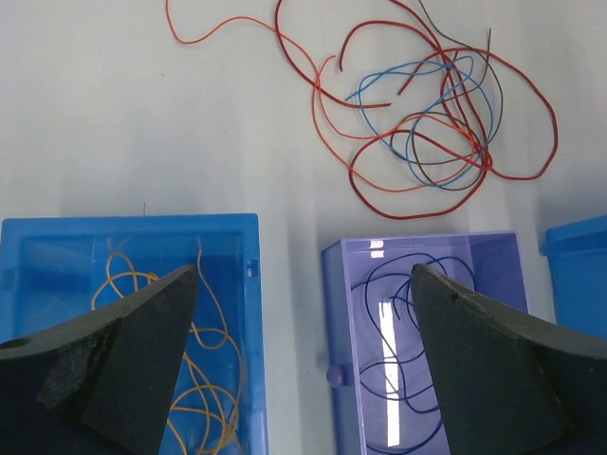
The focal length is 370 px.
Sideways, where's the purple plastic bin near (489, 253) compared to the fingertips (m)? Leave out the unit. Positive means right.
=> +0.183
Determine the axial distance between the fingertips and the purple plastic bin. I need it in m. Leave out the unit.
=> 0.132
